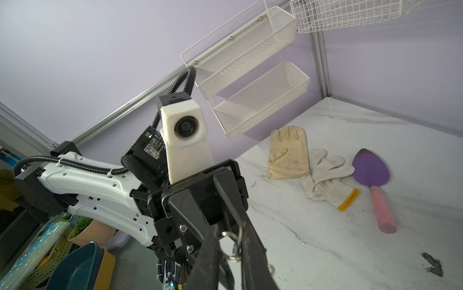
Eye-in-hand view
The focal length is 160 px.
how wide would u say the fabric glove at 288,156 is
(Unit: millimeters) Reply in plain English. In reality, the fabric glove at 288,156 is 132 mm wide.
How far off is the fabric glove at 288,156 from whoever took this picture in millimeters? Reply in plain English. The range from the camera to the fabric glove at 288,156 is 582 mm.
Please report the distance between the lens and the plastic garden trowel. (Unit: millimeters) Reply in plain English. The camera sees the plastic garden trowel at a depth of 407 mm.
